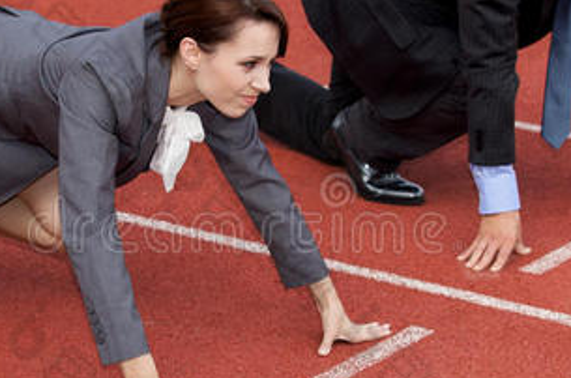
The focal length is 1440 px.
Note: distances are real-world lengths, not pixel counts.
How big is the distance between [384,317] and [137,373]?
1276mm

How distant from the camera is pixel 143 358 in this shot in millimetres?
4007

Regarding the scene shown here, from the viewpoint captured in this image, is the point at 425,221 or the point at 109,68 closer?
the point at 109,68

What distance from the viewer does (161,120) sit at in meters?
4.22

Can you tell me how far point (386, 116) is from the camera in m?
5.78

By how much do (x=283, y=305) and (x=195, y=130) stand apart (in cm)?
108

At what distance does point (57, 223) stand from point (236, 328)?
2.33ft

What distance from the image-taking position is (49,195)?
194 inches

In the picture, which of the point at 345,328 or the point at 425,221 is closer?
the point at 345,328

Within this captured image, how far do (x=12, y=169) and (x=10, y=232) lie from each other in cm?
55

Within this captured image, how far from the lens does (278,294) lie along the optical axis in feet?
17.1

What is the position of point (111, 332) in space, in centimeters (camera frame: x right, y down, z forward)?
(-48, 40, 398)

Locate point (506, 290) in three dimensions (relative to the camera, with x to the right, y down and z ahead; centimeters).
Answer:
(80, 37, 524)

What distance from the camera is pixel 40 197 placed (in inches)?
194

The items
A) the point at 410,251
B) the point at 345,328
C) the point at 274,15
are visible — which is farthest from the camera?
the point at 410,251

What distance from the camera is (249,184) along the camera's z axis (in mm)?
4480

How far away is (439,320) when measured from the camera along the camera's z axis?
197 inches

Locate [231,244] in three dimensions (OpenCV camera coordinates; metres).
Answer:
(-0.21, 0.22, 5.64)

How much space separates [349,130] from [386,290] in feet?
3.28

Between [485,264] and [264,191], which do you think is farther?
[485,264]

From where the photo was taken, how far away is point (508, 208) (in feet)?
17.3

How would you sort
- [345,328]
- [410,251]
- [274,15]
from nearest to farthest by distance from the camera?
[274,15] < [345,328] < [410,251]

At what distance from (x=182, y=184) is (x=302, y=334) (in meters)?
1.47
